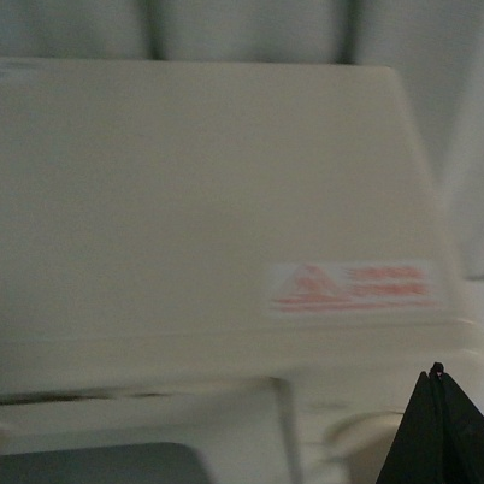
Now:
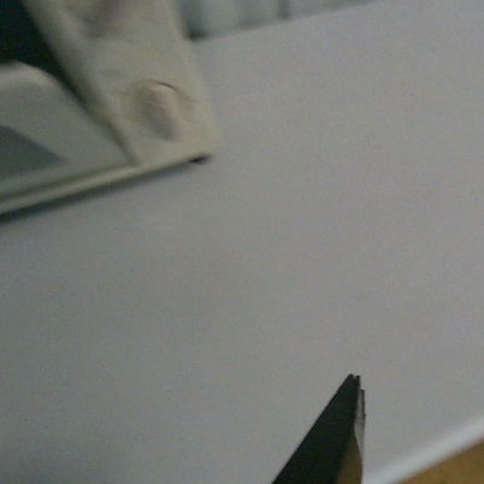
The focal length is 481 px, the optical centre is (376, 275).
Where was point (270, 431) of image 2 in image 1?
out of view
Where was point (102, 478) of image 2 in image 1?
out of view
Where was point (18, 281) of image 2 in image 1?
out of view
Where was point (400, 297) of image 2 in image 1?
out of view
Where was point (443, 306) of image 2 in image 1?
out of view
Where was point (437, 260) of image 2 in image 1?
out of view
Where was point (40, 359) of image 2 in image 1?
out of view
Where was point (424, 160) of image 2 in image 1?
out of view
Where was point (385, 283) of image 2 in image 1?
out of view
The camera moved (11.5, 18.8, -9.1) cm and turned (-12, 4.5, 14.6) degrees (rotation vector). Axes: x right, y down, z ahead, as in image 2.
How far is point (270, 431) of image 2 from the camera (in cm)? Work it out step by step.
In image 1: out of view, so can't triangulate
Estimated depth ≈ 29.4 cm
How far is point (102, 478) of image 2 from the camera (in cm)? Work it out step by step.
In image 1: out of view, so can't triangulate
Estimated depth ≈ 28.1 cm
